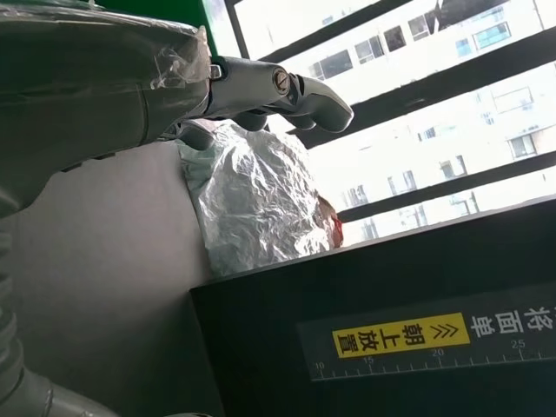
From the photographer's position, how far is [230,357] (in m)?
0.341

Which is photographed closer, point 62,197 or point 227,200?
point 62,197

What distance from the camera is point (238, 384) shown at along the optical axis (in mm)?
339

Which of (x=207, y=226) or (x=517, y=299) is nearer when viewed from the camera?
(x=517, y=299)

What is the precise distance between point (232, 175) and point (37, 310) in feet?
0.991

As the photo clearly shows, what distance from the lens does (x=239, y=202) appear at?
0.470 metres

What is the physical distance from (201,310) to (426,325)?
197 millimetres

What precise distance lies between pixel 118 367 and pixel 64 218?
11.2 cm

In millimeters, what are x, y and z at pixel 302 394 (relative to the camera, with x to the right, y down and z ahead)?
(20, 157, 314)

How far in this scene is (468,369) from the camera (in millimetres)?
265

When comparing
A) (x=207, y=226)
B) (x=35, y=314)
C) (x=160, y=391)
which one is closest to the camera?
(x=35, y=314)

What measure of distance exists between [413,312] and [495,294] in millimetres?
54

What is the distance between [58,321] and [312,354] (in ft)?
0.631

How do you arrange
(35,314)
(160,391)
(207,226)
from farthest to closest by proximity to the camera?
1. (207,226)
2. (160,391)
3. (35,314)

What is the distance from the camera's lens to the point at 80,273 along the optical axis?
24.7 cm

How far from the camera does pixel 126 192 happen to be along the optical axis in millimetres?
310

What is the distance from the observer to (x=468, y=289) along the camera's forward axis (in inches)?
10.33

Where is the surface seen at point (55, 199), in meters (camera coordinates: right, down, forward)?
(-0.150, -0.006, 0.242)

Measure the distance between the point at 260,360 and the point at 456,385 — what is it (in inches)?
6.07

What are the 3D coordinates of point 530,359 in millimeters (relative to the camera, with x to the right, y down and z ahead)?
(164, 98, 251)

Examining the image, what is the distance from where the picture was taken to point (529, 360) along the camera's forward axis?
25.1 centimetres

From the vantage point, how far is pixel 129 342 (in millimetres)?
273

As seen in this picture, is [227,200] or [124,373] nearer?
[124,373]
